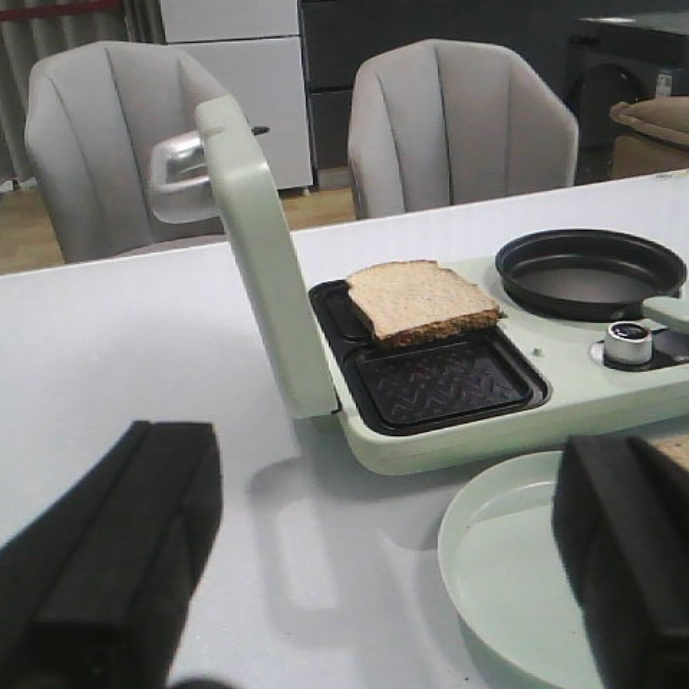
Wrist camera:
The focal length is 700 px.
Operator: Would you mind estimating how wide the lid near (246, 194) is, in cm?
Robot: 3.0 cm.
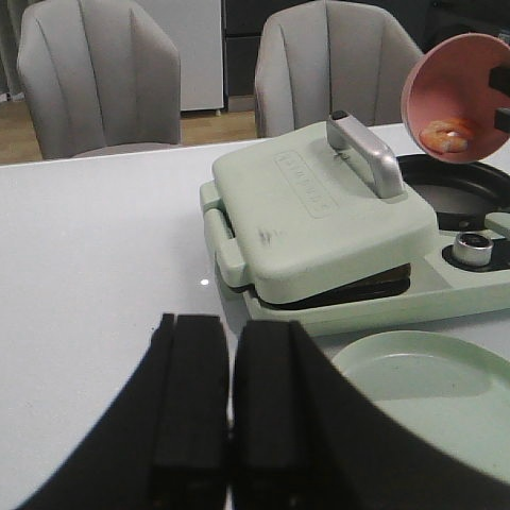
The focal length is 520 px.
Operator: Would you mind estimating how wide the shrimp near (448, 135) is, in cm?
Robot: 3.8 cm.
